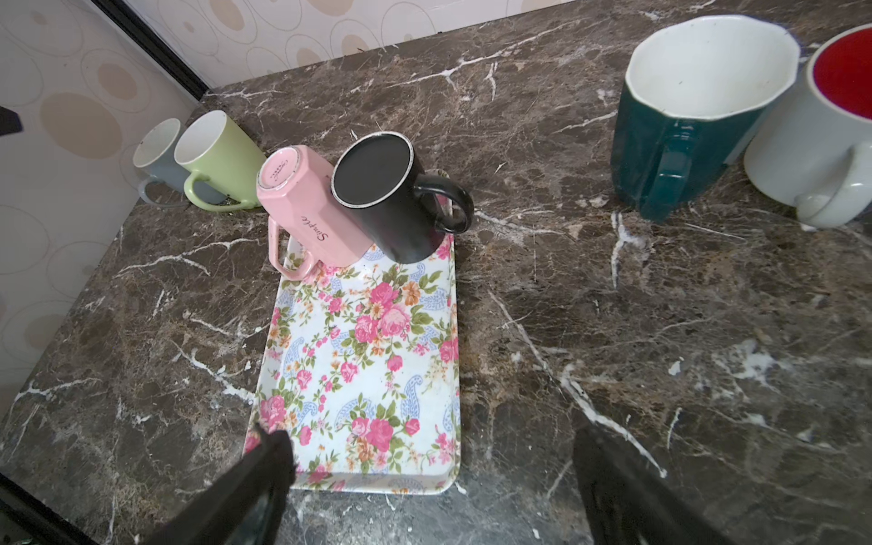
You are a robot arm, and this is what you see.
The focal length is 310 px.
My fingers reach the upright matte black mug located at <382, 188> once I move 4.1 cm to the left, 3.1 cm up and 18.9 cm forward.
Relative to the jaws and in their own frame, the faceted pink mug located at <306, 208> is 11.6 cm to the left, 0.9 cm up and 21.4 cm forward.
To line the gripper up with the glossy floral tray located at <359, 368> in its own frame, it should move 7.2 cm to the left and 12.6 cm down.
